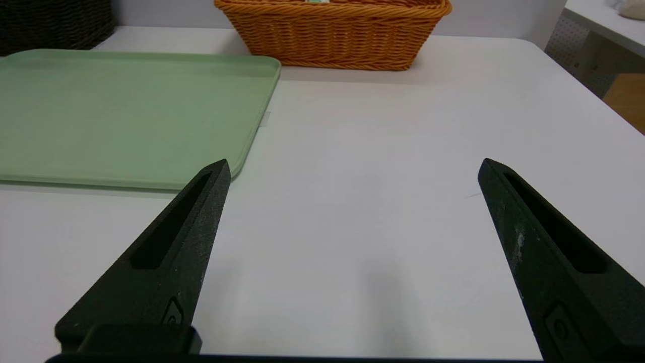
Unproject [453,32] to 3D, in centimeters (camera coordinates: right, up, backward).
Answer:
(22.5, 26.6, -57.0)

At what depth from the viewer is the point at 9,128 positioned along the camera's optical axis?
0.328 m

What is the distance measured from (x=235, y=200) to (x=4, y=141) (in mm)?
248

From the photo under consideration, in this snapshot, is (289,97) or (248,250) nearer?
(248,250)

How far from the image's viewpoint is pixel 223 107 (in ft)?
1.204

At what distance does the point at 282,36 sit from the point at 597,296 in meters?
0.429

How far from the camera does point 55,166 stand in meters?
0.287

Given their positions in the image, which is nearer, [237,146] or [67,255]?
[67,255]

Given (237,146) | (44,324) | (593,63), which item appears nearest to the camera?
(44,324)

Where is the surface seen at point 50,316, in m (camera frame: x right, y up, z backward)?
(-0.159, -0.077, -0.188)

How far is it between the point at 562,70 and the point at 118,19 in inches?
29.33

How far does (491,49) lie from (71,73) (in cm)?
61.2

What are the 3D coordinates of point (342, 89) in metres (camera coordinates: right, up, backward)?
(0.022, 0.117, -0.407)

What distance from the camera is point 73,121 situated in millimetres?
340

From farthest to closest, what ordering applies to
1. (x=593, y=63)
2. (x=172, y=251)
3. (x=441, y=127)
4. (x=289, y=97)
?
(x=593, y=63) > (x=289, y=97) > (x=441, y=127) > (x=172, y=251)

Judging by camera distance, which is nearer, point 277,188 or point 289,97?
point 277,188

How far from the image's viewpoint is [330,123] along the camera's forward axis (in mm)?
348

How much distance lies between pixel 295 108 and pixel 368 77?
0.125 m

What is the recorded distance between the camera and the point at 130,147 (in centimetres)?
30.9

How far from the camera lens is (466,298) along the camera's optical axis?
20.0 cm

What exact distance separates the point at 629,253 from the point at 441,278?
5.49 inches

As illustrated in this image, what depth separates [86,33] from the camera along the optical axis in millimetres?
495

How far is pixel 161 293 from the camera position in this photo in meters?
0.068
